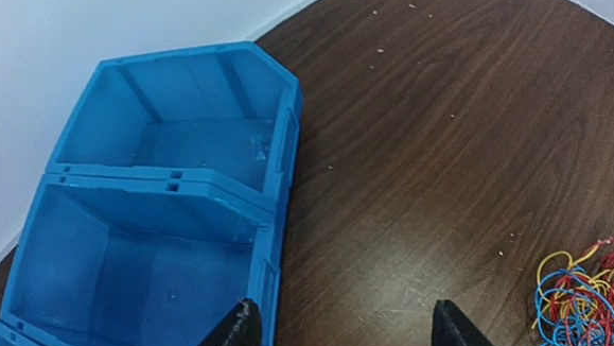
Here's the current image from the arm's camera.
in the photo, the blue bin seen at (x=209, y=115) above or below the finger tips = above
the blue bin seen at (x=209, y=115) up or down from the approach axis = down
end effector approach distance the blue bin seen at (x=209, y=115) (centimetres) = 32.2
